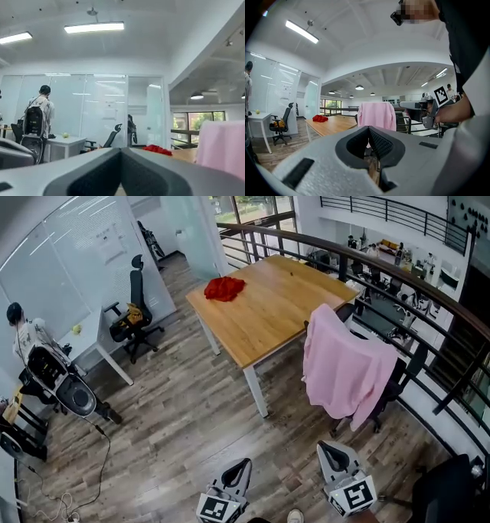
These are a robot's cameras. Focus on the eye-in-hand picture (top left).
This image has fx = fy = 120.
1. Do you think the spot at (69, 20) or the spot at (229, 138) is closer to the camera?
the spot at (229, 138)
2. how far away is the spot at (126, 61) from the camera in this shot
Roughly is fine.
3.4 metres
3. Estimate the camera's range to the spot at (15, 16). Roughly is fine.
2.6 metres
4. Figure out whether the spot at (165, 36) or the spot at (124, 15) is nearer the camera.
the spot at (124, 15)
